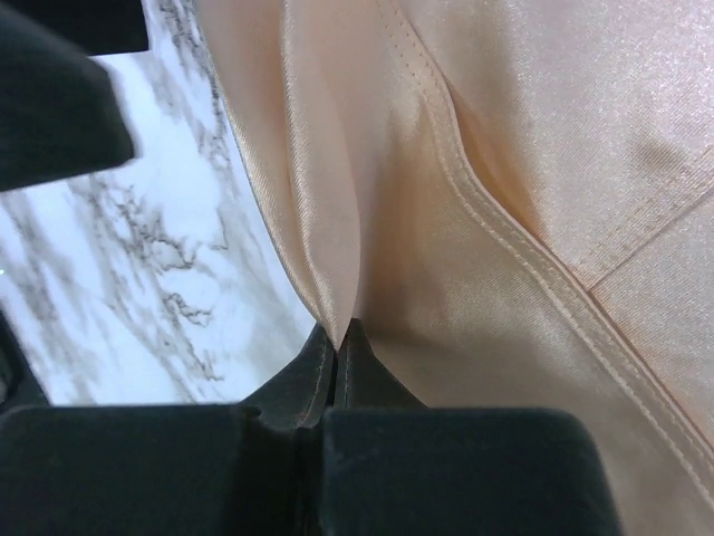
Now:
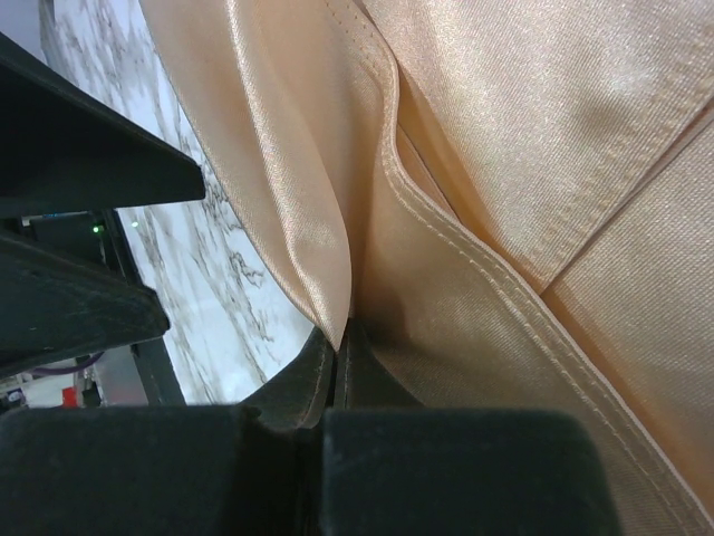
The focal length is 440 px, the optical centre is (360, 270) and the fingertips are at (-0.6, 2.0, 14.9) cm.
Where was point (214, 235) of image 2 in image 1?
[141, 277]
